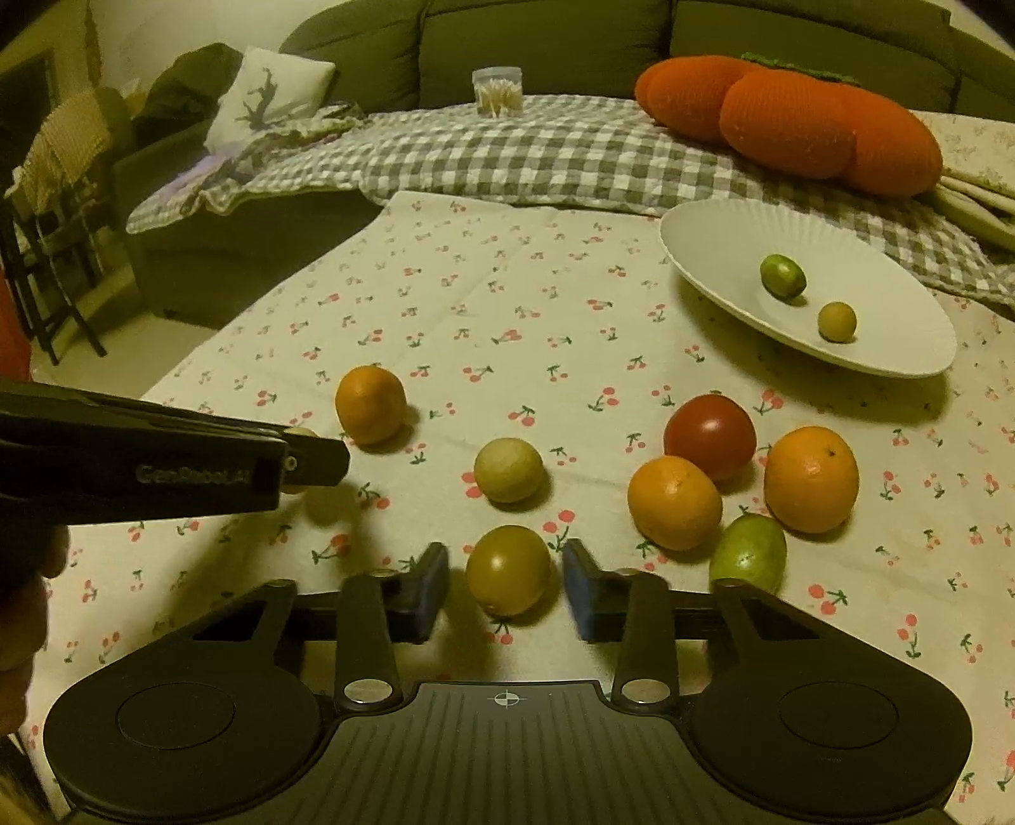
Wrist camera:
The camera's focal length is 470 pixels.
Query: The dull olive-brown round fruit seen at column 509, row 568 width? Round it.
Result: About 0.03 m
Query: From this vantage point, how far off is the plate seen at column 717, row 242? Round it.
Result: About 0.29 m
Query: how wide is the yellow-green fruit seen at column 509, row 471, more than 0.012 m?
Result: Yep
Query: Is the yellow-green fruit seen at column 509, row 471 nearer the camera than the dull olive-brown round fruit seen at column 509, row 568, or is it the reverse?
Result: The dull olive-brown round fruit
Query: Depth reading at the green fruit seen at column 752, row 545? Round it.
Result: About 0.14 m
